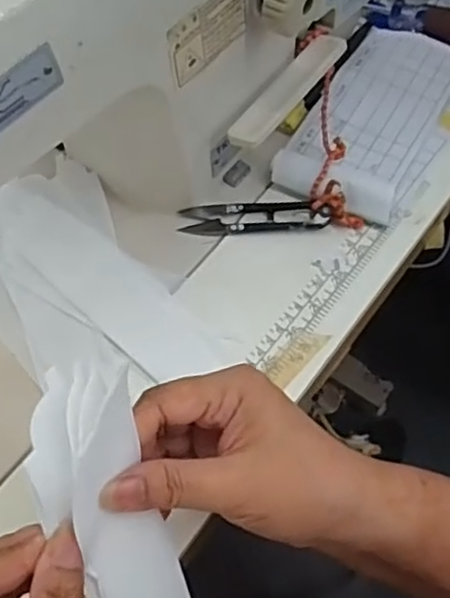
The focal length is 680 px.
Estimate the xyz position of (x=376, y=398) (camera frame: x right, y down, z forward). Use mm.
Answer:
(249, 162, 1124)

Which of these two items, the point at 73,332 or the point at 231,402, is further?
the point at 73,332

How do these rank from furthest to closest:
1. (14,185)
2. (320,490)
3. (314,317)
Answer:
(14,185) → (314,317) → (320,490)

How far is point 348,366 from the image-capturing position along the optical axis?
3.716 ft

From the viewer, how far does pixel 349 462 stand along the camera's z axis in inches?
12.37

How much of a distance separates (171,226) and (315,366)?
0.461 ft

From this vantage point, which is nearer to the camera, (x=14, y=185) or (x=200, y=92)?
(x=200, y=92)

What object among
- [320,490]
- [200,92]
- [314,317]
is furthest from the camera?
[314,317]

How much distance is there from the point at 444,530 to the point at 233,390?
11.6 centimetres

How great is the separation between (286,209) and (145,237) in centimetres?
9.8

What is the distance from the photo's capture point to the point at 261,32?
1.336 feet

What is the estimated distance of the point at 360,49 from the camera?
0.525 metres

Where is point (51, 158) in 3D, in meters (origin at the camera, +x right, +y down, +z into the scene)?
(-0.129, -0.105, 0.496)

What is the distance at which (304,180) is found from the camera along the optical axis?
0.465m

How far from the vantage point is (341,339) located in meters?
0.421

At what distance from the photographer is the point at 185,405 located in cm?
30.5

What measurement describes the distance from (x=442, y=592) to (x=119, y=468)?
0.165 m

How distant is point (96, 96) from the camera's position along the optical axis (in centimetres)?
32.1

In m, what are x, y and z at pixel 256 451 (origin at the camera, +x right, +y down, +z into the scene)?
(0.014, 0.067, 0.303)

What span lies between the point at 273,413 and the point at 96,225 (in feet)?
0.721

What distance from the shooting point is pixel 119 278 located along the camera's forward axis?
1.473ft

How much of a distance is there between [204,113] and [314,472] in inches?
8.85

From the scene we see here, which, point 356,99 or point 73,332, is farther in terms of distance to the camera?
point 356,99
